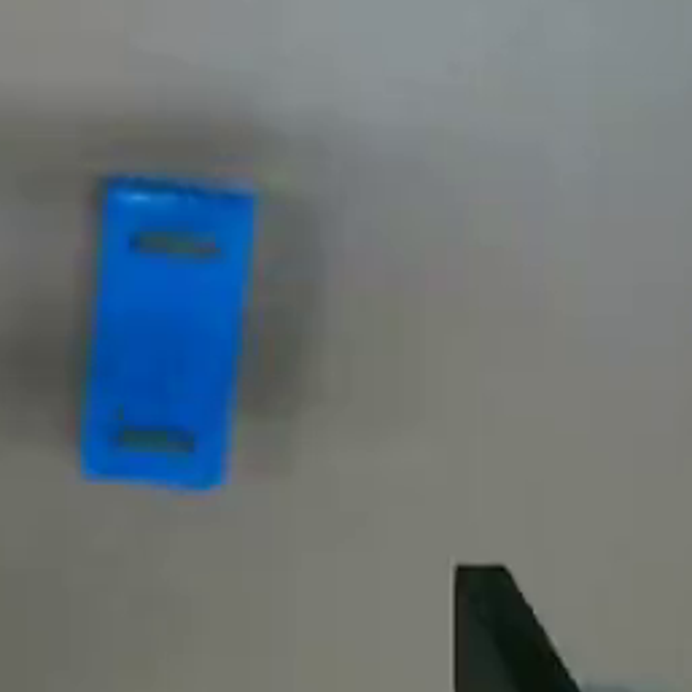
<question>Distance of the blue eraser @ column 176, row 238 from the lens? Report lengths in centimeters.</question>
<answer>36.2</answer>
<question>Is the breadth of the blue eraser @ column 176, row 238 smaller than 7 cm? Answer yes or no.</question>
<answer>yes</answer>
<question>The blue eraser @ column 176, row 238: how long? Report lengths in centimeters.</question>
<answer>10.8</answer>
